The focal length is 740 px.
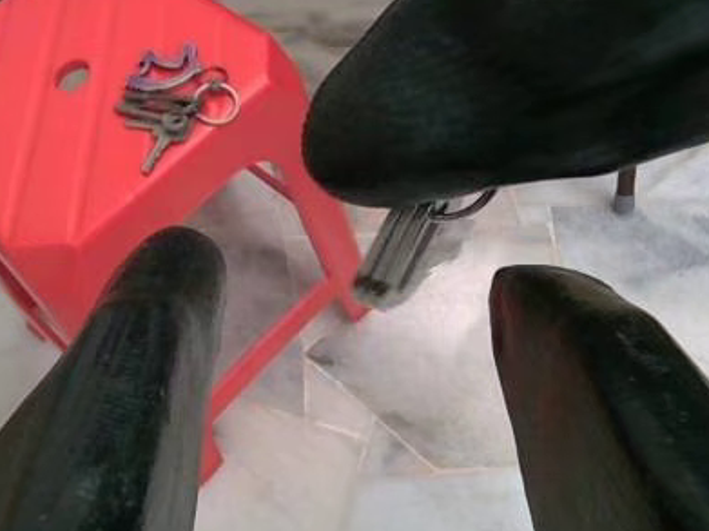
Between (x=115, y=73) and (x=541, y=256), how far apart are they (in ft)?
1.985

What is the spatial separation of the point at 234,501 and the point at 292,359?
0.598 feet

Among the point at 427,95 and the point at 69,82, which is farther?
the point at 69,82

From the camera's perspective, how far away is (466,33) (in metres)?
0.080

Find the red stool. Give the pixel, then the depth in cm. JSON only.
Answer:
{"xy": [17, 156], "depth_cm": 54.8}

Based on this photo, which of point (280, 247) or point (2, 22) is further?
point (280, 247)

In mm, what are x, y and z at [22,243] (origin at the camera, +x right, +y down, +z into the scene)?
(-237, -15, 511)

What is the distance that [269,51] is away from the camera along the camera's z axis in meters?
0.580

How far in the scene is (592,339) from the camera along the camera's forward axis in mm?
76

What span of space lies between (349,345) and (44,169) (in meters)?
0.487

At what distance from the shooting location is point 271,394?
0.912 m

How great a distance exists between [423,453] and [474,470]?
59 mm

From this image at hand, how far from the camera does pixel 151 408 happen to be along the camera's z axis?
2.44 inches

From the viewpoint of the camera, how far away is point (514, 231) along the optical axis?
0.999 metres

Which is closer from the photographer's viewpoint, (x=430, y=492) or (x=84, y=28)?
(x=84, y=28)

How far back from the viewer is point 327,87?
99mm

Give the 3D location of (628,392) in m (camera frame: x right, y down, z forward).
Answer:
(0.025, 0.012, 0.069)

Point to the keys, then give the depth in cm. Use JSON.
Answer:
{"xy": [167, 98], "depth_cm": 55.7}

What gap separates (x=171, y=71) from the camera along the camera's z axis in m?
0.574
